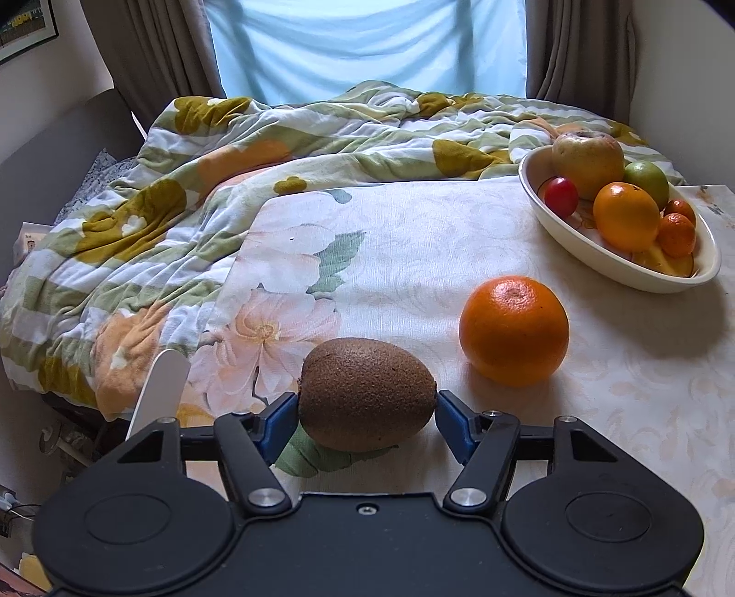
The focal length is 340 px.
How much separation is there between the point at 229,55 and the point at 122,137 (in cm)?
56.0

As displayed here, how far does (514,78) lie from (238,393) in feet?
5.165

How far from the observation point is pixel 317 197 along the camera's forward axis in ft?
0.991

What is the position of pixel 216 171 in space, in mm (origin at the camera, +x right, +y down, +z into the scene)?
(-355, -350, 693)

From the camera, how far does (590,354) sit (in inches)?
6.58

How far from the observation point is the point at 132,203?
0.670 metres

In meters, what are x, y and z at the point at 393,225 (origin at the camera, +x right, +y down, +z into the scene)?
(0.020, -0.074, 0.259)

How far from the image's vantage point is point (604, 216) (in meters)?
0.193

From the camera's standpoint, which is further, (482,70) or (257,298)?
(482,70)

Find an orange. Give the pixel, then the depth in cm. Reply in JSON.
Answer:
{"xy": [513, 329], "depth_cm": 14.2}

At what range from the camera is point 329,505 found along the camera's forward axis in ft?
0.197

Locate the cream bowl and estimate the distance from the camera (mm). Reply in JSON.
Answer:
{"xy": [597, 261], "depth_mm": 183}

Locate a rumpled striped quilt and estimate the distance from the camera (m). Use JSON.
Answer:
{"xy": [230, 183], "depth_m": 0.663}

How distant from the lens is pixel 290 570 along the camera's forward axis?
43 mm

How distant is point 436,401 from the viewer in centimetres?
13.5

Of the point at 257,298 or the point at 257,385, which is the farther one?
the point at 257,298

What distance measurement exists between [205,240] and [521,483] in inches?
25.69

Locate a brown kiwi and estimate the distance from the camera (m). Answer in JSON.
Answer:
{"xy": [366, 395], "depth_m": 0.128}

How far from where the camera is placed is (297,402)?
133mm

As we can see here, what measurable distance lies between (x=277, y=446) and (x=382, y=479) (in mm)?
61

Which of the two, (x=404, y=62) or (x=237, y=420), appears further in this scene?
(x=404, y=62)
